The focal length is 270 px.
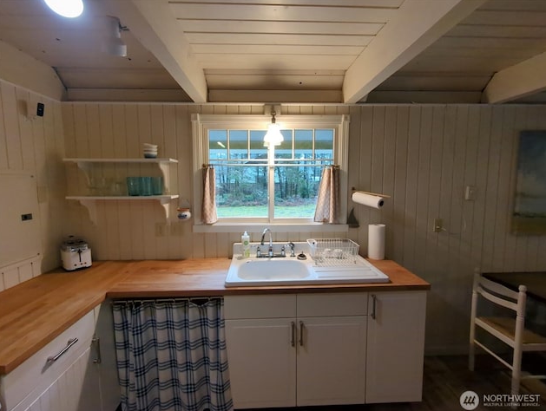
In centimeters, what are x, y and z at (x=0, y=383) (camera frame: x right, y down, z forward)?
(-97, 64, 95)

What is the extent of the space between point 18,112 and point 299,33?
1.76 meters

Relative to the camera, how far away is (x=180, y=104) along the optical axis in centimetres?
207

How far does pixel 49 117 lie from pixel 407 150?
2690 mm

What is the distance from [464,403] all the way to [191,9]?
2.87 meters

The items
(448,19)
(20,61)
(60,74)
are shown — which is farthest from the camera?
(60,74)

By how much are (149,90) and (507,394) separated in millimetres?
3424

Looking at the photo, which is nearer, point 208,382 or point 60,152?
point 208,382

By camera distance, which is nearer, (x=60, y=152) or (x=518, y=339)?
(x=518, y=339)

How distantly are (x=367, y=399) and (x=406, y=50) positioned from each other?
79.0 inches

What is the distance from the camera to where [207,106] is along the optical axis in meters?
2.10

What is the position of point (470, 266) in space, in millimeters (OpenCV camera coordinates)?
(1668, 515, 2243)

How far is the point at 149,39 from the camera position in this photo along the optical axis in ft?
3.73

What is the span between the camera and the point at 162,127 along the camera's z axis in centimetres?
208

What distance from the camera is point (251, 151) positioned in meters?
2.17

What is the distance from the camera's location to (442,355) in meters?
2.27

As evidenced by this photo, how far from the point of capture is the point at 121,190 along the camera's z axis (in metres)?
2.04

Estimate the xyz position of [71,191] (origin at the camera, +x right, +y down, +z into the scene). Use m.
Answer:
(-1.56, -0.11, 2.05)

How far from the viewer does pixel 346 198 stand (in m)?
2.17

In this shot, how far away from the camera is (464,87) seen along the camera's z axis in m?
2.14

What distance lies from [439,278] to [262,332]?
5.27 feet

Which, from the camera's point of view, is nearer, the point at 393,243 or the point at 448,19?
the point at 448,19

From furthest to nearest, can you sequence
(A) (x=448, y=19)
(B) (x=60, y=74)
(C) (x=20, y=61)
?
(B) (x=60, y=74) → (C) (x=20, y=61) → (A) (x=448, y=19)
